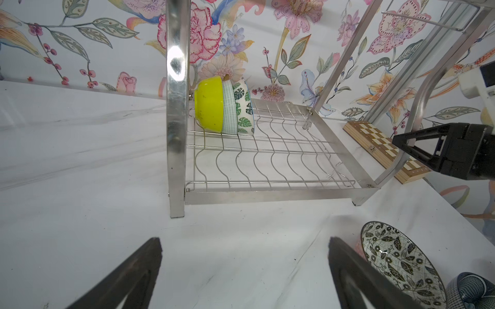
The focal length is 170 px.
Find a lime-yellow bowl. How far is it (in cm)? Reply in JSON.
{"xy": [208, 93], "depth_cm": 32.8}
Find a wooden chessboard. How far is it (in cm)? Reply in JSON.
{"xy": [373, 140], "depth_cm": 56.7}
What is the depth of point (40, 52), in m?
0.409
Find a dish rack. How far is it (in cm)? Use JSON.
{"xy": [294, 162], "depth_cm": 43.8}
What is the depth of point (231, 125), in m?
0.359
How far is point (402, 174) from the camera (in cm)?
48.7
